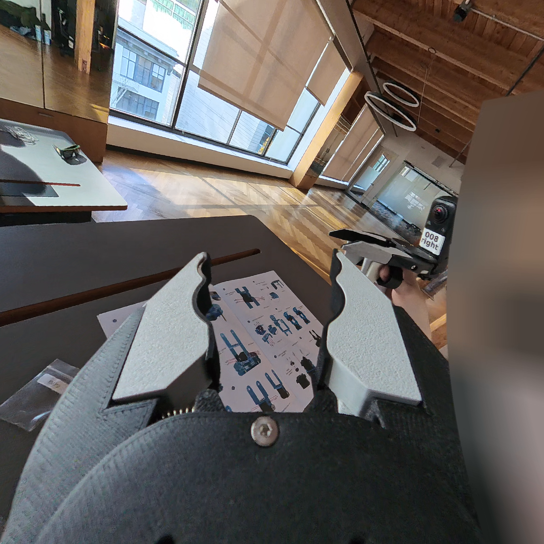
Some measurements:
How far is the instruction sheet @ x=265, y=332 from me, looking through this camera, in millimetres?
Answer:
458 mm.
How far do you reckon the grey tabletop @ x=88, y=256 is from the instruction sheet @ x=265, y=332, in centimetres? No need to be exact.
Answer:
34 cm.
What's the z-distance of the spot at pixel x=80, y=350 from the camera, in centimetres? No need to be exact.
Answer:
29 cm.
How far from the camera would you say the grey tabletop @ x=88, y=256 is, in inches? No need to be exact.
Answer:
15 in.
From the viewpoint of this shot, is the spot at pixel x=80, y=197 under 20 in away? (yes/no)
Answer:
No.
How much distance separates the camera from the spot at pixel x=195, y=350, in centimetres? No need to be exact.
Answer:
7 cm.
